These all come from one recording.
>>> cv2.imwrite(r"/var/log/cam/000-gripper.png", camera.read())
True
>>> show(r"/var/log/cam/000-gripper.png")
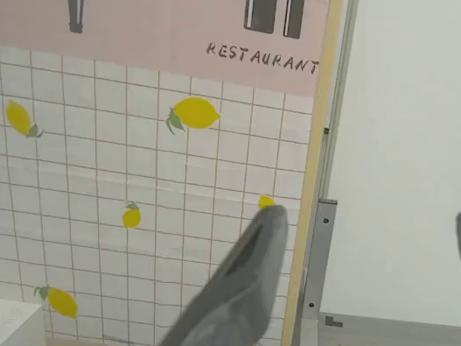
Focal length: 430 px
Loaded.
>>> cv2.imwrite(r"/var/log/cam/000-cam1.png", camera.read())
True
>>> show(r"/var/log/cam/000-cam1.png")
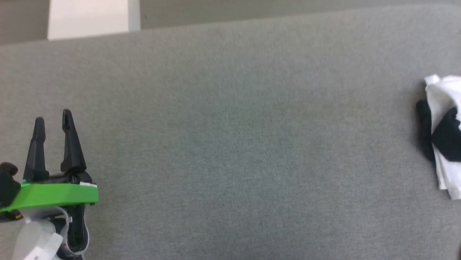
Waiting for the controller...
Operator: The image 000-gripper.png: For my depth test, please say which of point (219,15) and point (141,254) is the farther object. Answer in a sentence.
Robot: Between point (219,15) and point (141,254), the object deeper in the scene is point (141,254).
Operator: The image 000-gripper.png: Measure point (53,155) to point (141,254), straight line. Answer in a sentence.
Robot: The 3D distance between point (53,155) and point (141,254) comes to 22.2 cm.
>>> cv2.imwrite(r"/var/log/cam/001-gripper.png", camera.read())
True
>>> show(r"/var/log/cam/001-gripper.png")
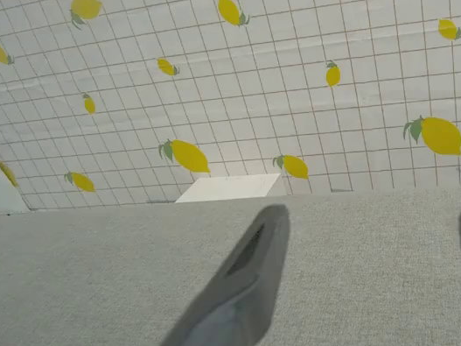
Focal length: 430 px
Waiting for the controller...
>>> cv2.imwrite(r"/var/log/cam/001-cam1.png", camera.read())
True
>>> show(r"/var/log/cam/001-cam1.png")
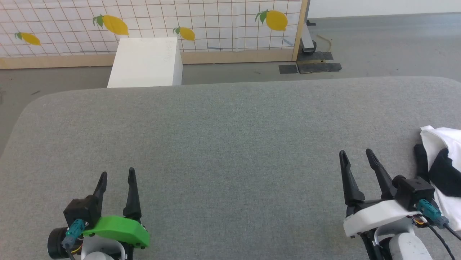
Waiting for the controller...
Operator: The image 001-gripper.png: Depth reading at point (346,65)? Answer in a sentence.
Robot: The depth of point (346,65) is 83.0 cm.
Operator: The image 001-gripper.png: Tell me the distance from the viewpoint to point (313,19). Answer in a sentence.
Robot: Point (313,19) is at a depth of 81.7 cm.
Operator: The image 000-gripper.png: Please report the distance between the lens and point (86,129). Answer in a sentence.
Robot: Relative to the camera, point (86,129) sits at a depth of 79.9 cm.
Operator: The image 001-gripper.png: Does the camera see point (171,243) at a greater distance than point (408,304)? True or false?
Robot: True.
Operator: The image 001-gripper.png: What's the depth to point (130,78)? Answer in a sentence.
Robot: Point (130,78) lies at roughly 105.9 cm from the camera.
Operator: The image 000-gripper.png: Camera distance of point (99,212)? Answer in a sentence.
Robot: The estimated depth of point (99,212) from the camera is 84.4 cm.
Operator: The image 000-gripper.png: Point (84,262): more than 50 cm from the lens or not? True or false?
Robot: True.
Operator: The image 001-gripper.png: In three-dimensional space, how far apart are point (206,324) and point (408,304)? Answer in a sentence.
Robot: The distance from point (206,324) to point (408,304) is 20.5 cm.
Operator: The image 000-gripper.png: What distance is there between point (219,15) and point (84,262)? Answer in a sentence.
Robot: Point (219,15) and point (84,262) are 51.0 cm apart.
